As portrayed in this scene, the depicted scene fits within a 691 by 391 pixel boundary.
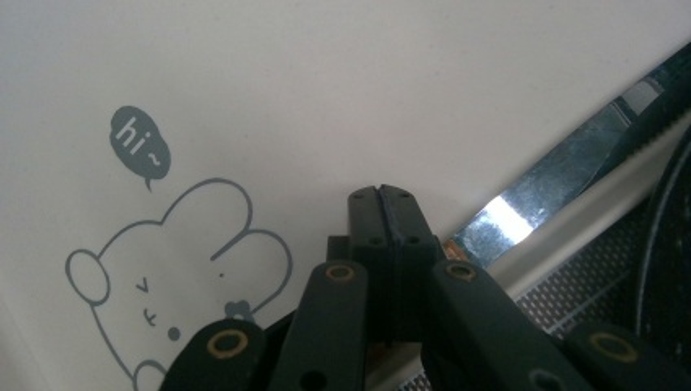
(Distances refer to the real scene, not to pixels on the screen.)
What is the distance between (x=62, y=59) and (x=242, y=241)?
0.339ft

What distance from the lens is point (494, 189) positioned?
11.0 cm

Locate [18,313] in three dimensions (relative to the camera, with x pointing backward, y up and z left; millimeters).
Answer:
(-131, -44, 121)

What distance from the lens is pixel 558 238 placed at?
10.4 cm

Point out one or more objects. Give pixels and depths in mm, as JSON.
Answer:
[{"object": "blade", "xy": [561, 168], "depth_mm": 107}]

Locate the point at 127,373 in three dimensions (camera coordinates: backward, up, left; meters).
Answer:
(-0.122, -0.062, 0.076)

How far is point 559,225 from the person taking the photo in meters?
0.10

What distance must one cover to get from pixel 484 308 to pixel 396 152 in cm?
6.6

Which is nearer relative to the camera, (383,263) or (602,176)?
(383,263)

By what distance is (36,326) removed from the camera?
129 millimetres

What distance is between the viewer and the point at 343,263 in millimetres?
74

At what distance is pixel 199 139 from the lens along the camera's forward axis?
0.413 feet

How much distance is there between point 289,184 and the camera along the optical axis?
120 mm

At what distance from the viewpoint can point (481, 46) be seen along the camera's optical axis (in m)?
0.12

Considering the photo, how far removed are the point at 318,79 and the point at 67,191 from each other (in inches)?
4.05

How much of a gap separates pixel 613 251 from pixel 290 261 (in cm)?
9.8

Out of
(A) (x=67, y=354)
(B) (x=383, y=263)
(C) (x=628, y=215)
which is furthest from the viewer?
(A) (x=67, y=354)

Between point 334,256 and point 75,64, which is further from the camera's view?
point 75,64
